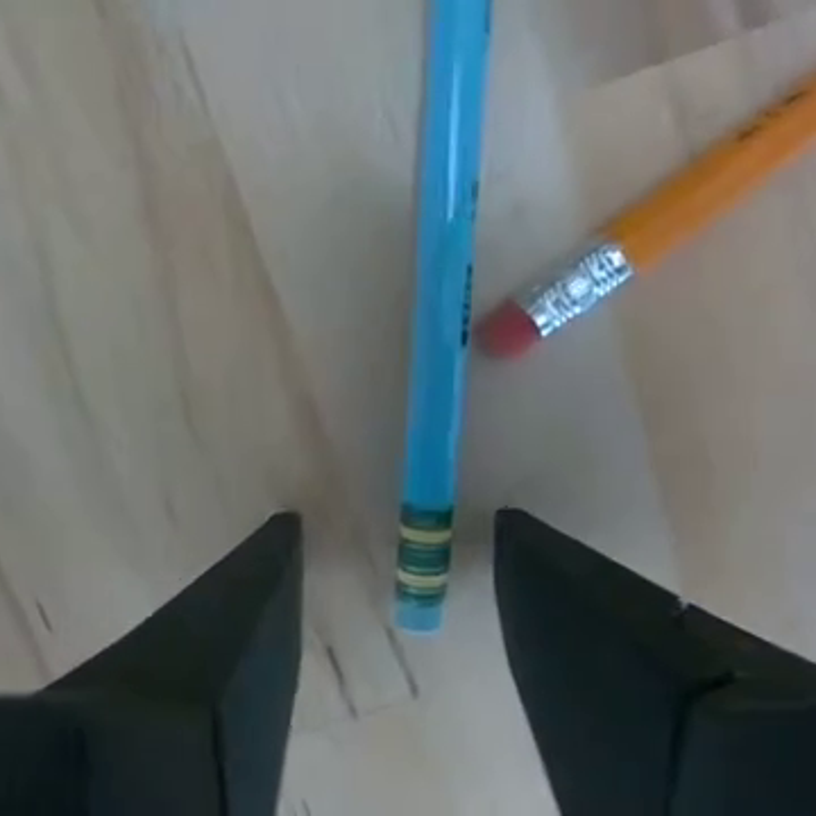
**Question:** How far must I translate sideways so my jaws align with the orange pencil near column 667, row 218? A rough figure will do.
**Answer:** right by 0.03 metres

**Question:** In 3D, how far are the fingertips from the blue pencil near column 454, row 60? A rough figure will do.
**Answer:** 0.06 metres

**Question:** quick one: wrist camera frame, up or down for the fingers to point at the orange pencil near column 667, row 218
**Answer:** up

**Question:** the depth at the orange pencil near column 667, row 218? A rough figure will do.
**Answer:** 0.09 metres

